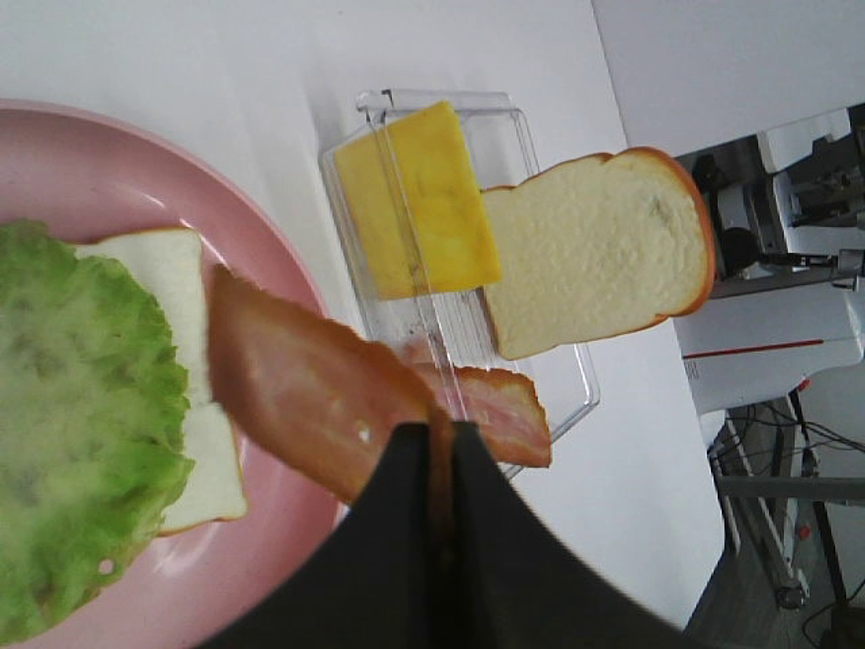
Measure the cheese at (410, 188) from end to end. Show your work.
Actual size ≈ 7.7 cm
Edges: (392, 125), (441, 291)
Size in the image = √((441 - 392)² + (291 - 125)²) = 173 px
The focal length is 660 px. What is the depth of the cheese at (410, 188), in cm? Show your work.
Depth = focal length · actual size / size in the image = 660 · 7.7 / 173 = 29.4 cm
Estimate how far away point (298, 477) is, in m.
0.273
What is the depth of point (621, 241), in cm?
36.0
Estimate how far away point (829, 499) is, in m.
2.486
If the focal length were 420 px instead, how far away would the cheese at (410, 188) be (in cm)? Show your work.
Depth = focal length · actual size / size in the image = 420 · 7.7 / 173 = 18.7 cm
